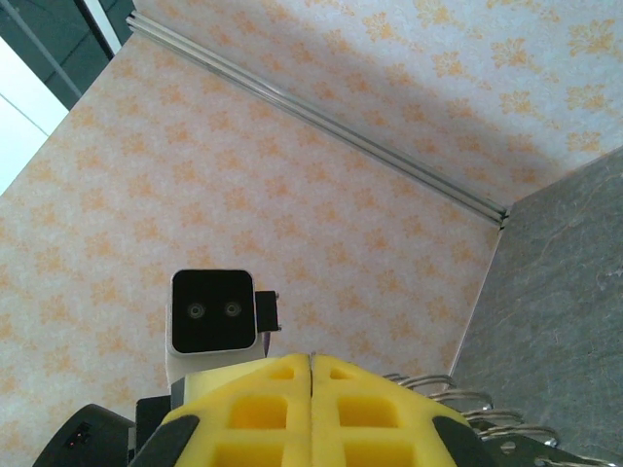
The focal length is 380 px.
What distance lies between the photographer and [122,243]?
75.6 cm

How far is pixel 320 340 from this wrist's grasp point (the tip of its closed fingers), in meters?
0.696

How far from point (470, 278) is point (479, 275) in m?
0.022

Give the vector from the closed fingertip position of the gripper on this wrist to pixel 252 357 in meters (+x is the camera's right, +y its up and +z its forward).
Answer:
(-0.032, -0.029, 0.098)

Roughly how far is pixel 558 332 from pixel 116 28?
3320 millimetres

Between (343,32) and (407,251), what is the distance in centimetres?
45.5

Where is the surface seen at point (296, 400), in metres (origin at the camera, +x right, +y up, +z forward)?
(-0.003, -0.031, 0.069)

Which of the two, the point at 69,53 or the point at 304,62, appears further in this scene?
the point at 69,53

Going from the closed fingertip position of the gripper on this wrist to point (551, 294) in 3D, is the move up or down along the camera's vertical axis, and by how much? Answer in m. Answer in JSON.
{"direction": "down", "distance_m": 0.057}

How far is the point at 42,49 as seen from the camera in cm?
237.3

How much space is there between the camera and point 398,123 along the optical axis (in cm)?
77.7

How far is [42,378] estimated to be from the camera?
2.235ft

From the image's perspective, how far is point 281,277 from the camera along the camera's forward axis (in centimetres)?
78.4

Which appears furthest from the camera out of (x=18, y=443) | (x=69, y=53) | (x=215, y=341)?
(x=69, y=53)

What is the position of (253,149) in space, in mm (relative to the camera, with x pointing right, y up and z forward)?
(-137, 179, 842)

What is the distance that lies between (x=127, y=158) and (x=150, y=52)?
0.865 ft

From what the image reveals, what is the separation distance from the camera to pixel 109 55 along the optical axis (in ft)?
8.130

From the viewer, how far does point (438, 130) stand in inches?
29.21

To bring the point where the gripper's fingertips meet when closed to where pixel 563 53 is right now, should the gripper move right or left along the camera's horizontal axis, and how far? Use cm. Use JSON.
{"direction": "right", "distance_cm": 32.3}

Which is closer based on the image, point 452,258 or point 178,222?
point 178,222

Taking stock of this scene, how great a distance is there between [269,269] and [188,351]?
60.7cm

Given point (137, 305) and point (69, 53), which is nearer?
point (137, 305)

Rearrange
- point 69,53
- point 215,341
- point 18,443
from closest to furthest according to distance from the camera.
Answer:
point 215,341, point 18,443, point 69,53

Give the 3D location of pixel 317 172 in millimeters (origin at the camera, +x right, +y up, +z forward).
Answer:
(5, 128, 850)

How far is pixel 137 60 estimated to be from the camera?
0.854 meters

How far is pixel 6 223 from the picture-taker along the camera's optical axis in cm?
73.7

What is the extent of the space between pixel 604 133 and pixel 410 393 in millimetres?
671
